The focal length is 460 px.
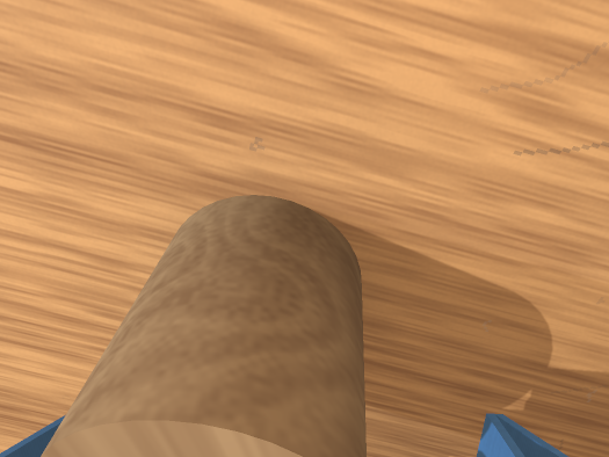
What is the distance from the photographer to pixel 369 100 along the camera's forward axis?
8.2 cm

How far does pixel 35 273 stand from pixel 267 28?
8.0 centimetres

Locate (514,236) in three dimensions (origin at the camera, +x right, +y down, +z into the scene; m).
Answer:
(0.043, 0.002, 0.094)

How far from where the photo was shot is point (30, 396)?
0.444 feet

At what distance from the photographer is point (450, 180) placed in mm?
89

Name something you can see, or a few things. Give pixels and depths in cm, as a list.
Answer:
- cylinder [224, 404]: 5.1 cm

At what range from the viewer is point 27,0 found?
0.259ft

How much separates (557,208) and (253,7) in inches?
2.64

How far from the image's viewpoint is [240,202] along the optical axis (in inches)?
3.61

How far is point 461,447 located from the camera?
13.1 centimetres

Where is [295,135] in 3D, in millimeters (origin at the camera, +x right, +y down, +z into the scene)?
(-2, -17, 87)

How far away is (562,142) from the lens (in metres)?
0.083

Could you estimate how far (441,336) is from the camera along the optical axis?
10.9 centimetres
